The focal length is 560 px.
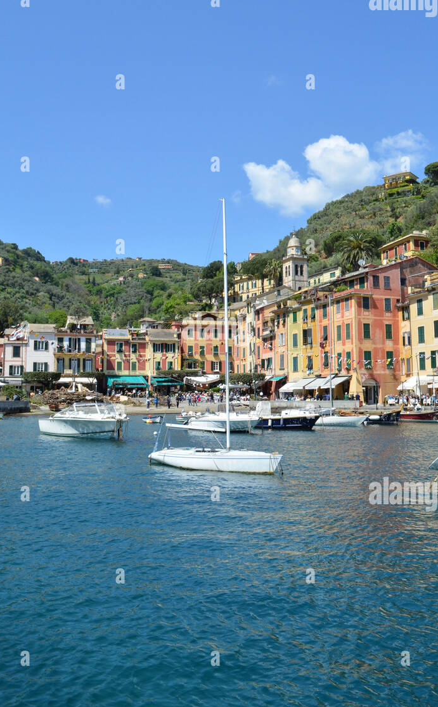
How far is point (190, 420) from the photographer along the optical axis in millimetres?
48525

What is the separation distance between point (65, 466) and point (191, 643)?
22329mm

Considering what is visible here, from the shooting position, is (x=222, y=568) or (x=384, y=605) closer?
(x=384, y=605)

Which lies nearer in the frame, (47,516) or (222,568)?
(222,568)

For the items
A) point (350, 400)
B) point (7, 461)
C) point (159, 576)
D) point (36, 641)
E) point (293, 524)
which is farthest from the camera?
point (350, 400)

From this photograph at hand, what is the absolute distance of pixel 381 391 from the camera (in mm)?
66044

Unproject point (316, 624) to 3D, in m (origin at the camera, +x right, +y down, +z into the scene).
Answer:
(1.86, 5.18, 10.67)

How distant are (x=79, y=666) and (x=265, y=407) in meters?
46.9

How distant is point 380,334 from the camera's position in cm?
6618

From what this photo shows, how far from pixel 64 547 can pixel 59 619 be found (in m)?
4.83

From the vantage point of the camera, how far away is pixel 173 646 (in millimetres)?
9911

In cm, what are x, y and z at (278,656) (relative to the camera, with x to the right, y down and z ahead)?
(102, 517, 953)

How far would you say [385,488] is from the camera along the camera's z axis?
2316 cm

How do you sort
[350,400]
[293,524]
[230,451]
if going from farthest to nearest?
1. [350,400]
2. [230,451]
3. [293,524]

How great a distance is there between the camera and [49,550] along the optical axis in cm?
1547

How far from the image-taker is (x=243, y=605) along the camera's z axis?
453 inches

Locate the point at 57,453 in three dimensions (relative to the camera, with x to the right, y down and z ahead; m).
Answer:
(-10.58, 6.55, 36.60)

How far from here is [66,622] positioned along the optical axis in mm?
10932

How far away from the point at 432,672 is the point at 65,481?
20.3 metres

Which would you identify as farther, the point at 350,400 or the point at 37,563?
the point at 350,400

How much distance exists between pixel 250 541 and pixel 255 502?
526cm

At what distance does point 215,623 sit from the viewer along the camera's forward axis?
1074cm

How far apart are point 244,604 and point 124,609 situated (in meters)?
2.47
